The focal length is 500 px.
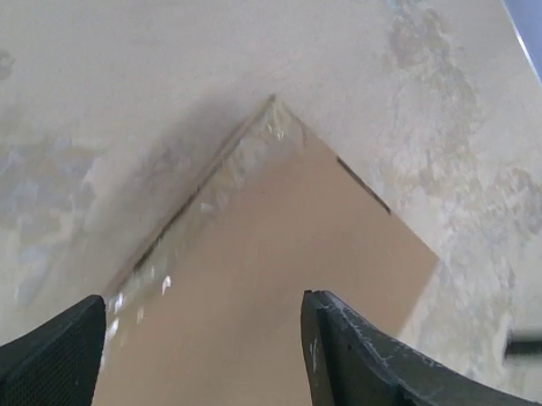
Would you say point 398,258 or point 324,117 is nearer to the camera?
point 398,258

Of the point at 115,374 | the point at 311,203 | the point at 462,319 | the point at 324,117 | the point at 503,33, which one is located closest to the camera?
the point at 115,374

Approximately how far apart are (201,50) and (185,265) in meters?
0.18

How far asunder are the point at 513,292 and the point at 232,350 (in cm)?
34.4

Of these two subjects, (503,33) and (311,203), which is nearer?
(311,203)

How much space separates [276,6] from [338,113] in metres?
0.11

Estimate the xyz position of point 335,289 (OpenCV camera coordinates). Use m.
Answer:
(0.045, 0.060, 0.349)

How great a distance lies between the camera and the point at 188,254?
0.31 meters

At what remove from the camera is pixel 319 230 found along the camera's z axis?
0.35 meters

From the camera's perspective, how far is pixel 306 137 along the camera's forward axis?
35.4cm

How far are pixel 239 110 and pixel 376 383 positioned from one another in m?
0.34

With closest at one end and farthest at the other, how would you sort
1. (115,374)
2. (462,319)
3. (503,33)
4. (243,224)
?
(115,374) → (243,224) → (462,319) → (503,33)

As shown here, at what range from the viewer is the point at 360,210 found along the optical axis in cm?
36.7

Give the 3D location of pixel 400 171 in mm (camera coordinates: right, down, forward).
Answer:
(120, -29, 475)

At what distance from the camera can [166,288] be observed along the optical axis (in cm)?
29.6

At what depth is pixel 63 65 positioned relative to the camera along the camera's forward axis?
346 millimetres

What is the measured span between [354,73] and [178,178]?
199 mm

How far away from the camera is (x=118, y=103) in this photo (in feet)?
1.19

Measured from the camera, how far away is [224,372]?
0.31 meters

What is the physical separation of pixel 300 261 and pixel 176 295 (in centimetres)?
8.8

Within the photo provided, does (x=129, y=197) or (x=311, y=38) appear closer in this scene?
(x=129, y=197)

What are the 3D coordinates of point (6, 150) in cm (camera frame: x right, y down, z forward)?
(-17.7, -3.5, 32.2)

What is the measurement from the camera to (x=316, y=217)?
13.74 inches
